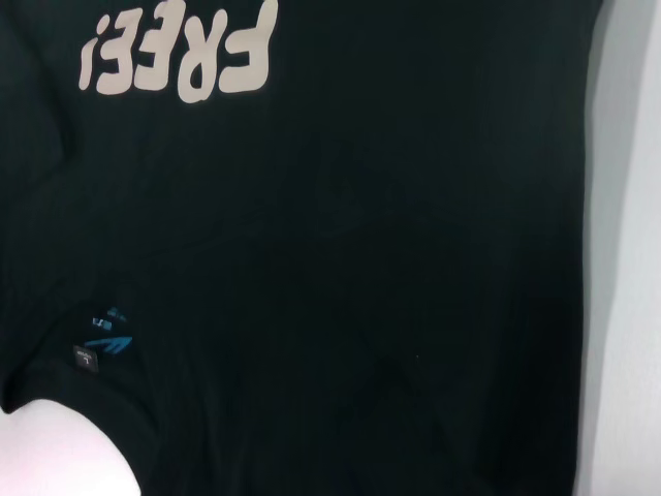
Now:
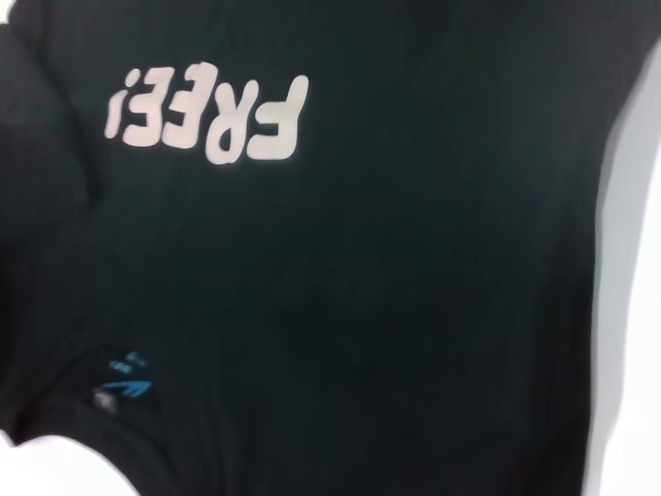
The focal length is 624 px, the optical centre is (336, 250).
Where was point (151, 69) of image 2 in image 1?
[120, 13]
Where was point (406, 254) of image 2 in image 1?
[386, 176]
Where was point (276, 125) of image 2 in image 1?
[246, 54]
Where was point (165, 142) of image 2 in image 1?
[137, 86]
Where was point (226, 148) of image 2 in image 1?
[198, 85]
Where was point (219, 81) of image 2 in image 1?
[187, 15]
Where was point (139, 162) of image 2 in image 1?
[113, 110]
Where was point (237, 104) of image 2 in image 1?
[206, 37]
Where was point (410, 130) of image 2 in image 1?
[386, 41]
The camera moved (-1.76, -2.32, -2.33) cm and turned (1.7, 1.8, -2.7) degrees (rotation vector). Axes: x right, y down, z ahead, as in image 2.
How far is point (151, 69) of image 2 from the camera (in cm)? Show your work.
Same point in image 1: (120, 13)
Lens distortion: small
Corrected for the turn = (120, 13) rotated by (-1.7, -1.8, 2.7) degrees = (111, 21)
Disparity in y = 21 - 69 = -48 px
Pixels from centre = 21 - 250 = -229 px
Depth = (focal length * move down - pixels from centre * move ahead) / disparity = (624 * (-2.32) - (-229) * (-2.33)) / (-48) = (-1447.68 - 533.57) / (-48) = -1981.25 / (-48) = 41.3 cm
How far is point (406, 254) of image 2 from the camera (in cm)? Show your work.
Same point in image 1: (386, 176)
Lens distortion: small
Corrected for the turn = (386, 176) rotated by (-1.7, -1.8, 2.7) degrees = (369, 197)
Disparity in y = 197 - 254 = -57 px
Pixels from centre = 197 - 250 = -53 px
Depth = (focal length * move down - pixels from centre * move ahead) / disparity = (624 * (-2.32) - (-53) * (-2.33)) / (-57) = (-1447.68 - 123.49) / (-57) = -1571.17 / (-57) = 27.6 cm
